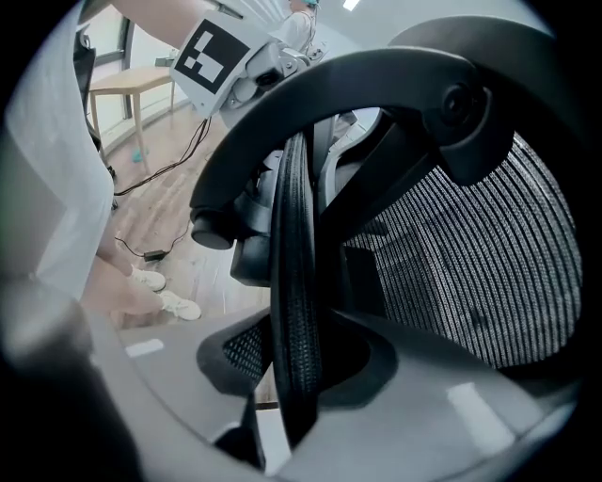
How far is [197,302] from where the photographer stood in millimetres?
701

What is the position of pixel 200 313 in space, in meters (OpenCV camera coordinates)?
(-0.605, 0.447, 0.685)

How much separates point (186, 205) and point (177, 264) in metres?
0.47

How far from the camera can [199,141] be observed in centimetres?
121.5

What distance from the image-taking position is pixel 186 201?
0.92 metres

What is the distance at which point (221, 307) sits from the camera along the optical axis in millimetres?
762

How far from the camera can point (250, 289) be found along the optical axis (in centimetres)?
90.6

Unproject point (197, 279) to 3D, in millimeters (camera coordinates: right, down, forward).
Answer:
(-662, 258, 759)

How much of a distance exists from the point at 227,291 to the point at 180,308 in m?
0.31

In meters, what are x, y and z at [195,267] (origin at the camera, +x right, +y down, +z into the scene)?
(-0.689, 0.191, 0.780)

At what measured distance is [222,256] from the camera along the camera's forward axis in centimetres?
90.4

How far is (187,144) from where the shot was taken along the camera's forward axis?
1137 millimetres

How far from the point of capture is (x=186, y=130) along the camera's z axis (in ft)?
3.96

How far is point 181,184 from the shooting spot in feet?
3.12
